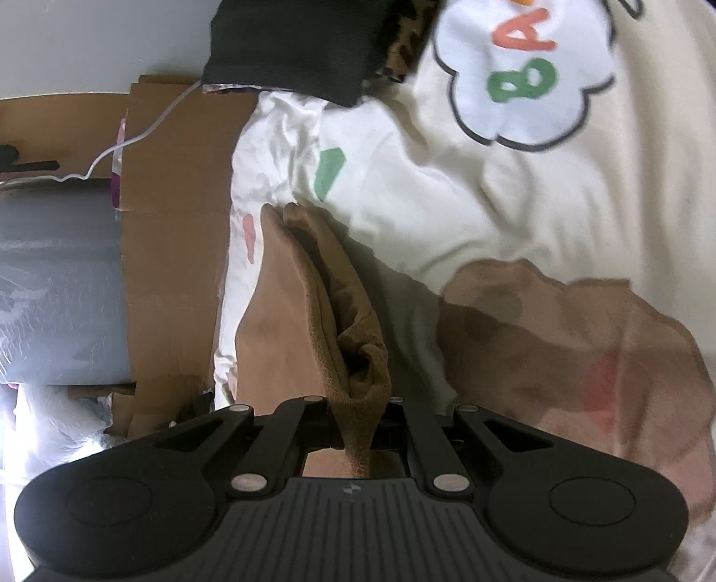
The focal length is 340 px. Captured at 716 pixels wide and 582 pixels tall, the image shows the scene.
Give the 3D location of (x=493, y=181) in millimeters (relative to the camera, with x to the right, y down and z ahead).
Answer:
(69, -56, 160)

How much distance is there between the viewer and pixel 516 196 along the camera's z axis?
15.0 cm

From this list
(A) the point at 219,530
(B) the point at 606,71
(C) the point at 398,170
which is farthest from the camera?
(C) the point at 398,170

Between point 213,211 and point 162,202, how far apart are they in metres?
0.101

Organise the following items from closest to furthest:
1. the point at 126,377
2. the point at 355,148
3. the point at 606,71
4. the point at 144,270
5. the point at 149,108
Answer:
the point at 606,71 → the point at 355,148 → the point at 149,108 → the point at 144,270 → the point at 126,377

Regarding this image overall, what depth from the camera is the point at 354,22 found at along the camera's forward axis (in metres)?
0.177

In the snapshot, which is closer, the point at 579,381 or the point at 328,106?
the point at 579,381

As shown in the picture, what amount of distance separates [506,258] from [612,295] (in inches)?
2.22

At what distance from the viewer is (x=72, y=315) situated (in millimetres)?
606

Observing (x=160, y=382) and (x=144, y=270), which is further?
(x=160, y=382)

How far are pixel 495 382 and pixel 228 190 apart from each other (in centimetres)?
56.0

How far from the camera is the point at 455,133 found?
7.17 inches

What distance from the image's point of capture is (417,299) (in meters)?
0.207

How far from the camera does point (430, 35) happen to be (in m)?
0.180

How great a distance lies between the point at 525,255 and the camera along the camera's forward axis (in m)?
0.150

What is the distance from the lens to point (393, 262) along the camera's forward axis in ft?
0.736

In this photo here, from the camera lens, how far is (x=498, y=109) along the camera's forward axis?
15.4 centimetres

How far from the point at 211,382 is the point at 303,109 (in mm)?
754

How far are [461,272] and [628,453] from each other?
0.415 ft

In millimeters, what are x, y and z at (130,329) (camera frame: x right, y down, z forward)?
(-538, 88, 679)

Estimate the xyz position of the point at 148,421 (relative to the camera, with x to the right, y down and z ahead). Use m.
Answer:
(-0.639, 0.395, 0.852)

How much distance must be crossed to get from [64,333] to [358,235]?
2.703 ft
